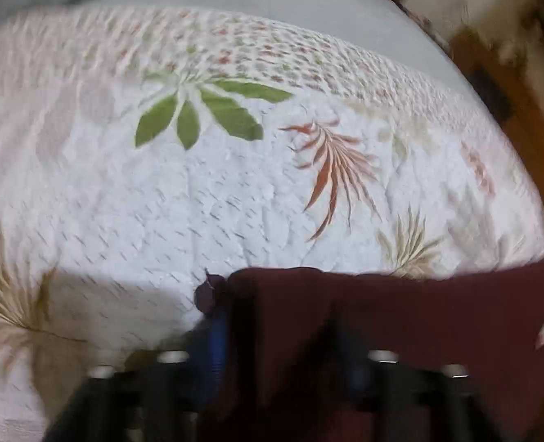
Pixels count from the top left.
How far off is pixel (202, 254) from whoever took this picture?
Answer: Around 11.8 cm.
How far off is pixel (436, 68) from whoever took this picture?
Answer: Around 49.5 cm.
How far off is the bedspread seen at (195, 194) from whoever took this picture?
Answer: Around 13.0 cm.
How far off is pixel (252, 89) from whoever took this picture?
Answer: Around 18.7 cm.
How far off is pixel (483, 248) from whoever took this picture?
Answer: Around 22.7 cm.
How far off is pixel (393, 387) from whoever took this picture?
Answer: Around 5.5 cm.
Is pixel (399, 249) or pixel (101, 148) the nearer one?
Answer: Pixel (101, 148) sits closer.
